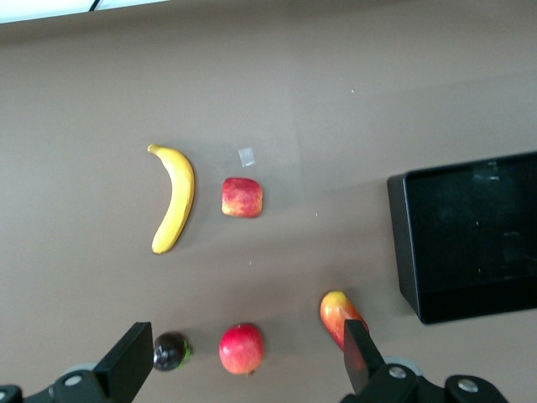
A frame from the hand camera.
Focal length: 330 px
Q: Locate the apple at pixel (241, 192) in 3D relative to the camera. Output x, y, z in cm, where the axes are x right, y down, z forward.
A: -4.8, -2.0, 52.2
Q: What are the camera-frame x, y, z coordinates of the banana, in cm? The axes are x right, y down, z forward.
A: -15.6, -6.3, 54.8
